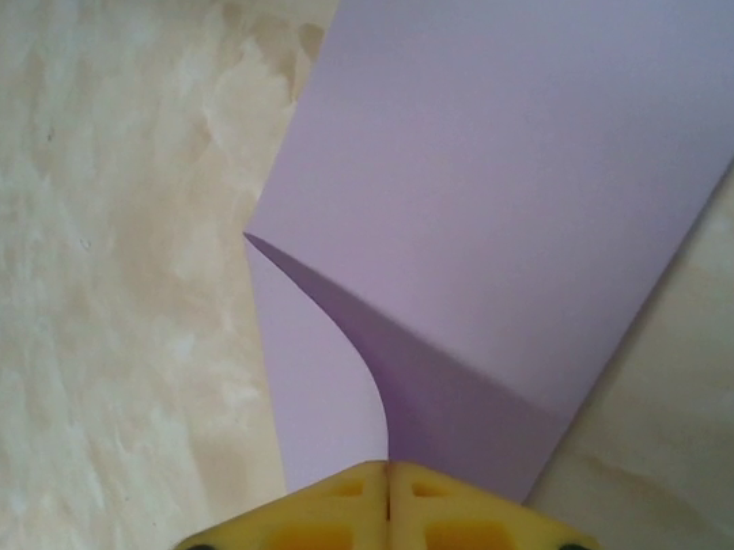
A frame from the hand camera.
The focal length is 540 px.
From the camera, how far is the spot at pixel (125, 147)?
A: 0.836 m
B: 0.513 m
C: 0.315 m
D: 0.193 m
D: 0.193 m
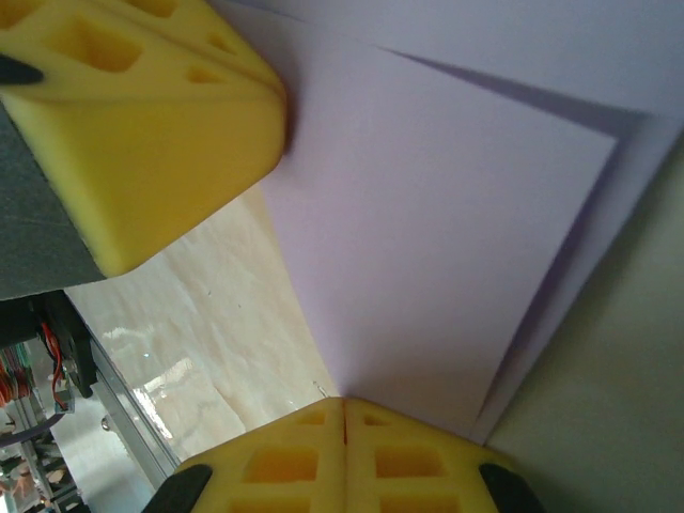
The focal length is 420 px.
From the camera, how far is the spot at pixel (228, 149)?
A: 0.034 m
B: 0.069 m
B: 0.069 m
